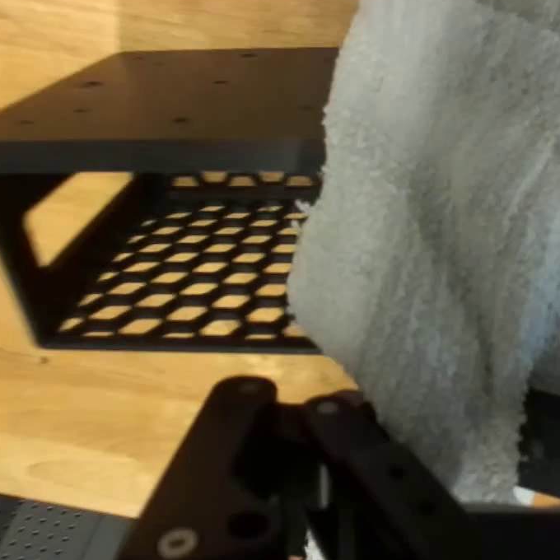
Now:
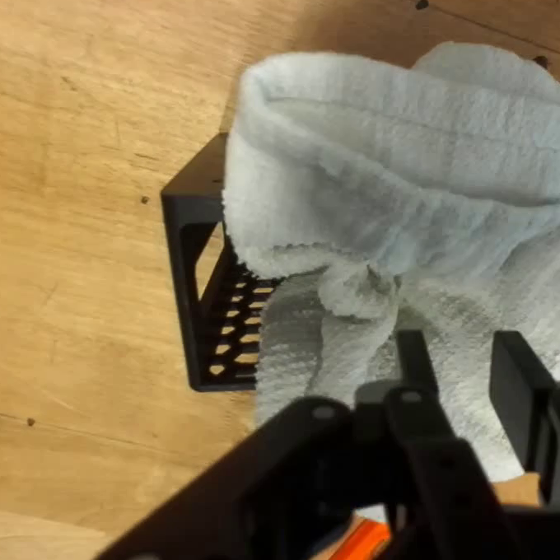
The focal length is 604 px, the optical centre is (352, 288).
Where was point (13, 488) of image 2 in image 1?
[42, 418]
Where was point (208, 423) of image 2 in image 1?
[209, 359]
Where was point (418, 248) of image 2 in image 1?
moved
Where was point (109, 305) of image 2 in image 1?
hidden
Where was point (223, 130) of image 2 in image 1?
[168, 49]
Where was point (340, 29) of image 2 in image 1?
out of view
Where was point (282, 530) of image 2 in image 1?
on the gripper
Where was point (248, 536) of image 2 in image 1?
on the gripper
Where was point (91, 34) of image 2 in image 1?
out of view
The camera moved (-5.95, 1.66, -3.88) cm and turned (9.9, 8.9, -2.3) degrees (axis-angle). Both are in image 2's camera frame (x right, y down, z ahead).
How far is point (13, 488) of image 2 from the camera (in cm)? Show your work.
Same point in image 1: (42, 418)
Lens distortion: small
Corrected for the turn = (42, 418) rotated by (-9.9, -8.9, 2.3) degrees = (-119, 536)
Shift in x = -119 - 13 = -132 px
Pixels from centre = -119 - 352 = -471 px
Depth = (focal length · move right - pixels from centre · move ahead) / shift = (604 · (-5.95) - (-471) · (-3.88)) / (-132) = (-3593.8 - 1827.48) / (-132) = -5421.28 / (-132) = 41.1 cm
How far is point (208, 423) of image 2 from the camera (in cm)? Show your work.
Same point in image 1: (209, 359)
Lens distortion: small
Corrected for the turn = (209, 359) rotated by (-9.9, -8.9, 2.3) degrees = (92, 467)
Shift in x = 92 - 208 = -116 px
Pixels from centre = 92 - 352 = -260 px
Depth = (focal length · move right - pixels from centre · move ahead) / shift = (604 · (-5.95) - (-260) · (-3.88)) / (-116) = (-3593.8 - 1008.8) / (-116) = -4602.6 / (-116) = 39.7 cm
